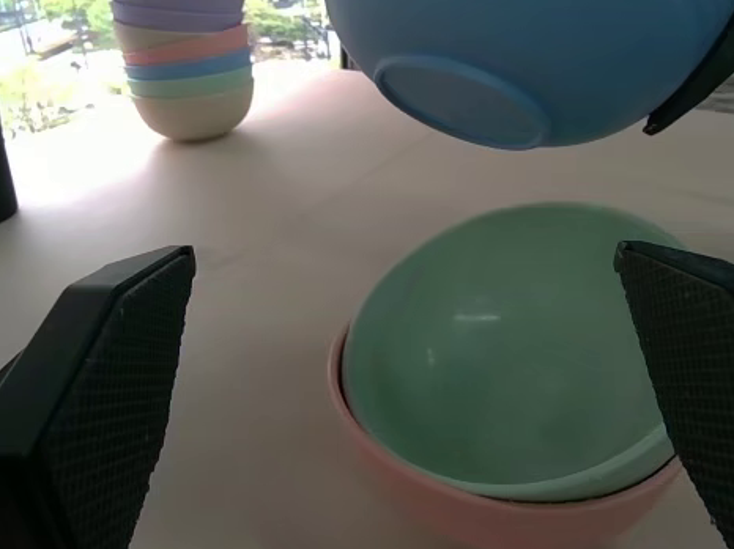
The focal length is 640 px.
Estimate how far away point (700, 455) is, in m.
0.08
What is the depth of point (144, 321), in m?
0.08
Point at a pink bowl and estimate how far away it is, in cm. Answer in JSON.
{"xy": [229, 41], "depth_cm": 61.0}
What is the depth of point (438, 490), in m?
0.18
